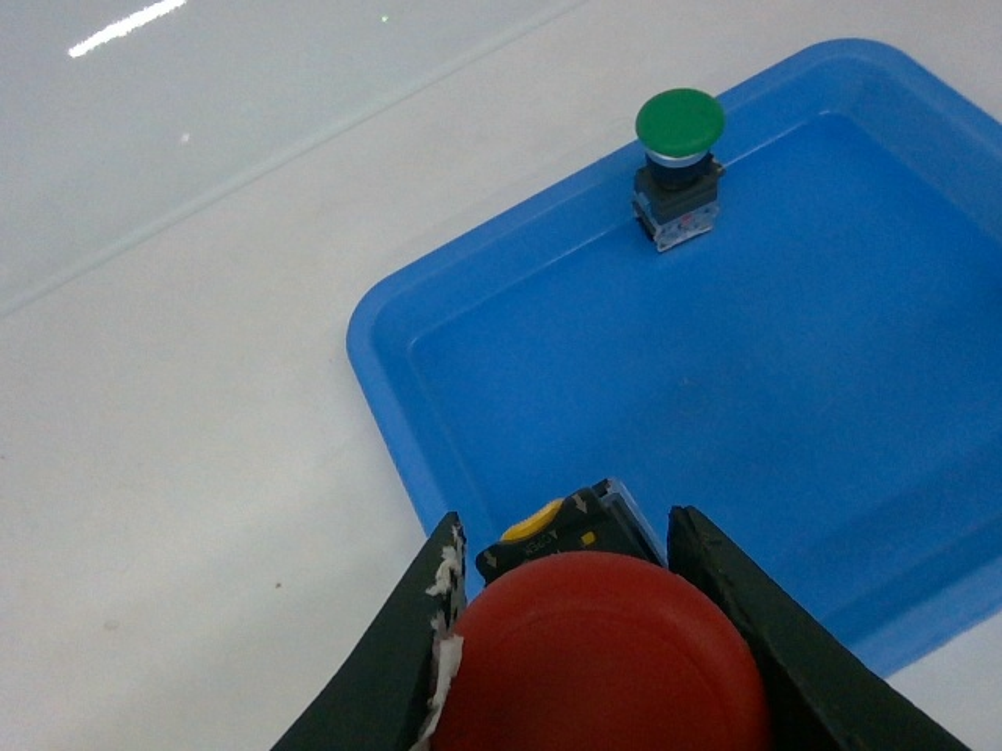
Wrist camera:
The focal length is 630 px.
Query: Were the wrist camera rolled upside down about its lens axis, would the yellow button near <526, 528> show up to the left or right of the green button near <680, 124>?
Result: Right
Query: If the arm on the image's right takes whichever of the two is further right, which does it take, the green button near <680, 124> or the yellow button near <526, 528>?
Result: The green button
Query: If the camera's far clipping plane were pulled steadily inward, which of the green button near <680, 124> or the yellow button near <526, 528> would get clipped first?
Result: The green button
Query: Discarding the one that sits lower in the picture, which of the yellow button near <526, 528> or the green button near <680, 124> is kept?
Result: The green button
